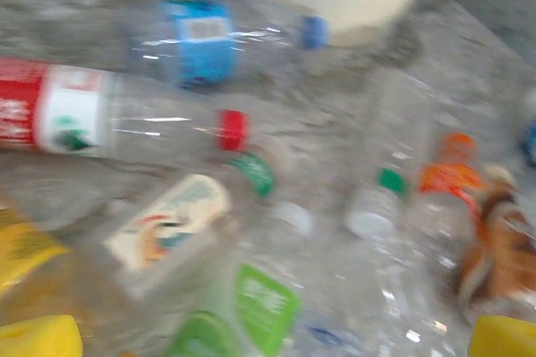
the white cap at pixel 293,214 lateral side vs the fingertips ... right
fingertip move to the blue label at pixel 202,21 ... left 5.8 cm, up 6.0 cm, forward 27.3 cm
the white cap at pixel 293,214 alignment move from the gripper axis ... right 1.5 cm, down 6.3 cm
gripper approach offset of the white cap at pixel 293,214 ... 17.4 cm
